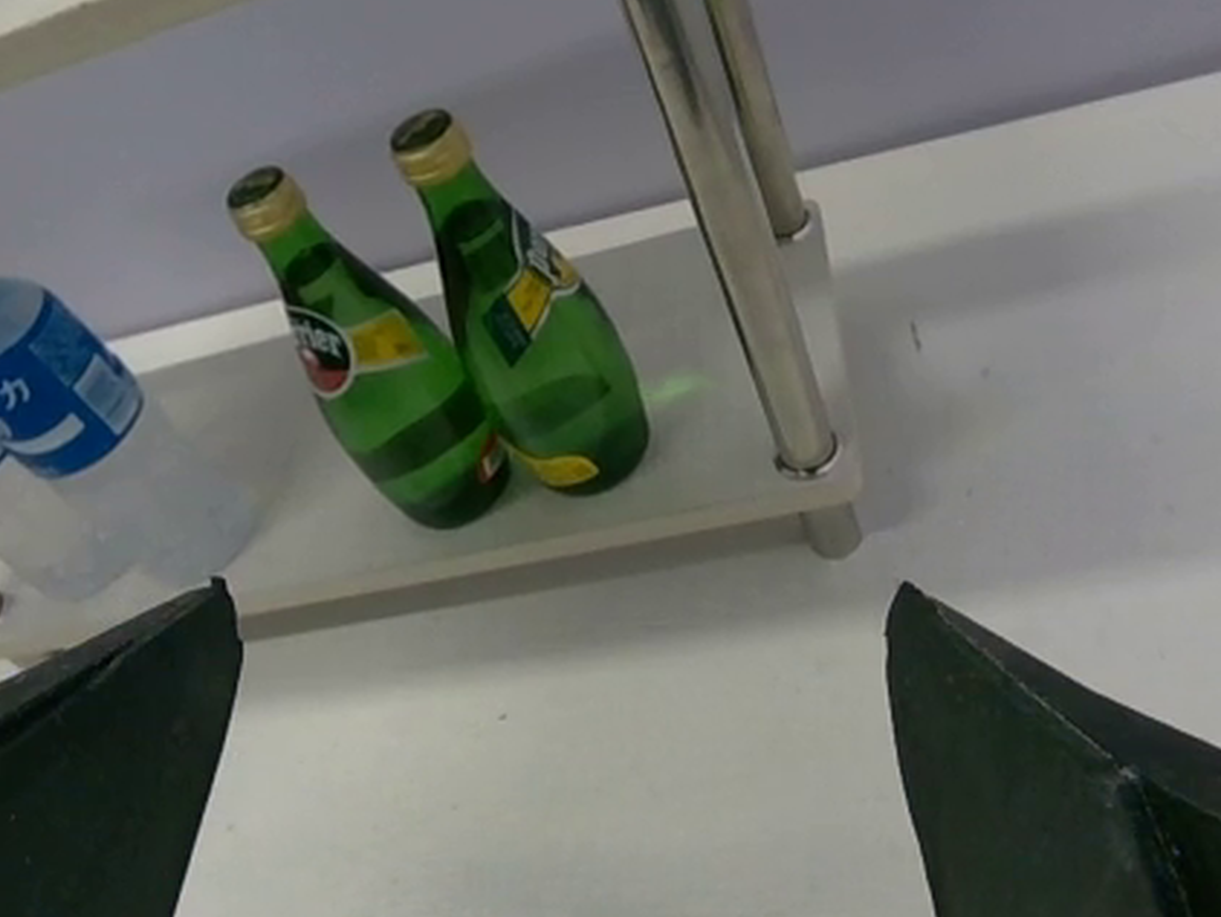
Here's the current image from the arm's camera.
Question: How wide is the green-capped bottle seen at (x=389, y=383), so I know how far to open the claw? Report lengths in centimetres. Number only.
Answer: 5.3

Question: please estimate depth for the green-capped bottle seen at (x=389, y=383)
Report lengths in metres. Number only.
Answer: 0.477

